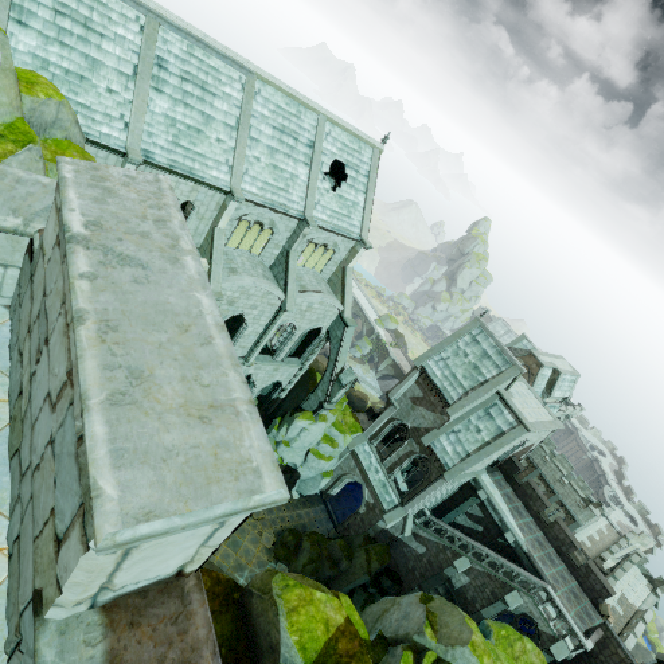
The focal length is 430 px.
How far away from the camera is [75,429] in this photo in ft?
5.57

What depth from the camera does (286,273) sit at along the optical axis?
30803 mm

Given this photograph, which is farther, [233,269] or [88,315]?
[233,269]

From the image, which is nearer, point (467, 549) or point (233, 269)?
point (233, 269)

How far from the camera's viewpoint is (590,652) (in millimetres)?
27343

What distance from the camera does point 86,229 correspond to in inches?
89.4

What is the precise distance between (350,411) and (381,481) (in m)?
7.09

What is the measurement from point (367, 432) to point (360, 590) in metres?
12.1

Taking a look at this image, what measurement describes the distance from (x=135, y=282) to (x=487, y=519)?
36.4 meters

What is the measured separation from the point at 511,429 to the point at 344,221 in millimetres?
19670

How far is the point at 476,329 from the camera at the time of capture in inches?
1322

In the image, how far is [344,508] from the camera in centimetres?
4095

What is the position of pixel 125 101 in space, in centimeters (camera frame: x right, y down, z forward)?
(-1055, -1181, 2188)

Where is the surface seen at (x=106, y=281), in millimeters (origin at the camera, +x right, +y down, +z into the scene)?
(-1083, -244, 2068)

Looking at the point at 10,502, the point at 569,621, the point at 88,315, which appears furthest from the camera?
the point at 569,621

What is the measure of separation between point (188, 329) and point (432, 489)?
33.9 m

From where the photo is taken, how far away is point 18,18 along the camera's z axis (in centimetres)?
1868

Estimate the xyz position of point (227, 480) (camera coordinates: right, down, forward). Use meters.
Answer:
(-0.39, 0.56, 1.62)

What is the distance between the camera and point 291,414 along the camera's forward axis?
36.4m

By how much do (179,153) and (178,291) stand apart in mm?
25015

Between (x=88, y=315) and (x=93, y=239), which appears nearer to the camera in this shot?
(x=88, y=315)

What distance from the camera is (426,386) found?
34.4 meters

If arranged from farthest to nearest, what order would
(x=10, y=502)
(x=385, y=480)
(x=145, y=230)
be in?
(x=385, y=480)
(x=10, y=502)
(x=145, y=230)
